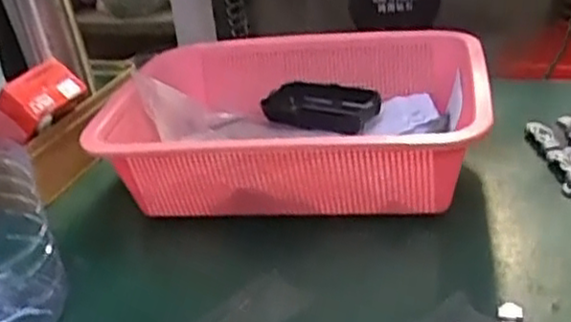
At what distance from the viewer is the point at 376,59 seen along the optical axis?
2.097 feet

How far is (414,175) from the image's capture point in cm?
49.0

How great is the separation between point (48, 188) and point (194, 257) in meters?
0.177

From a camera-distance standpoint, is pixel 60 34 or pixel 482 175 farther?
pixel 60 34

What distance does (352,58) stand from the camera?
0.650 m

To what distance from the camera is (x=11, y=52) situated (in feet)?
2.110

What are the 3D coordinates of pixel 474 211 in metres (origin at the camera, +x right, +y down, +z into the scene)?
(0.142, 0.038, 0.531)

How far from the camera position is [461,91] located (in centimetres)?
57.4

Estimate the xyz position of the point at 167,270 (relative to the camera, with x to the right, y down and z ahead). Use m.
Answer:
(-0.086, 0.080, 0.522)

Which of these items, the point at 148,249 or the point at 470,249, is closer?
the point at 470,249

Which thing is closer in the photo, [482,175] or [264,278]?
[264,278]

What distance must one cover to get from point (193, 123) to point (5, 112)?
0.154 meters

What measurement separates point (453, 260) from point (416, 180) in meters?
0.060

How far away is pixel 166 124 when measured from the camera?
62.4 centimetres

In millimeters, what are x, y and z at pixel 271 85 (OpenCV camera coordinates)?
(-13, -72, 678)

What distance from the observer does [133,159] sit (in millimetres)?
519

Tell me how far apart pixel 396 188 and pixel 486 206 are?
8.3 cm

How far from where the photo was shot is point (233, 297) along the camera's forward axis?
479mm

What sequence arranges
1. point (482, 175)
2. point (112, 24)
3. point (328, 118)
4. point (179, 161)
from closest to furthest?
point (179, 161) → point (482, 175) → point (328, 118) → point (112, 24)

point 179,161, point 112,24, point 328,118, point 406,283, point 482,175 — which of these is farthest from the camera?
point 112,24

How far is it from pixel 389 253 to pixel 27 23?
0.382 meters

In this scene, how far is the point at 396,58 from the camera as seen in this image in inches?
24.72

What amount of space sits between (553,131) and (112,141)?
1.190ft
